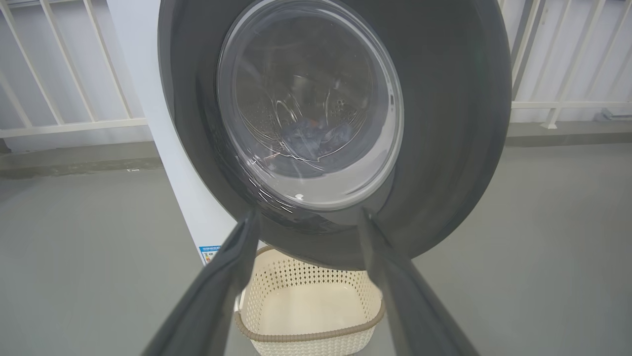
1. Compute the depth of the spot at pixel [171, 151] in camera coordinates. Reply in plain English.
The distance from the camera to the spot at pixel [171, 151] is 44.6cm.
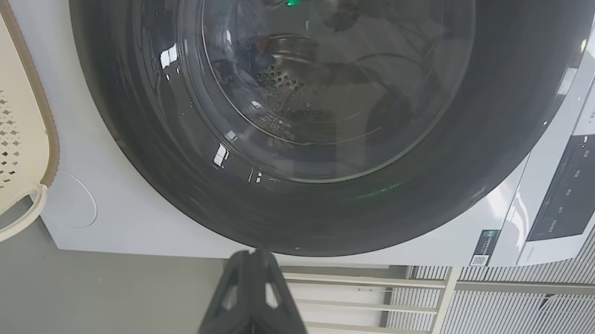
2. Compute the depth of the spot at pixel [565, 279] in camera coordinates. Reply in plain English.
The distance from the camera to the spot at pixel [565, 279] is 150.0cm.
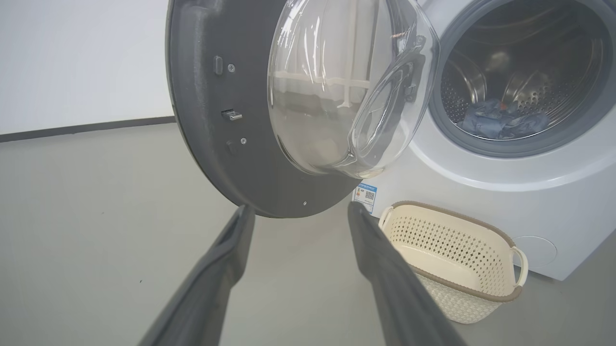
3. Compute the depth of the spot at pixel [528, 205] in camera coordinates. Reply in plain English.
The distance from the camera to the spot at pixel [528, 205] is 49.4cm.
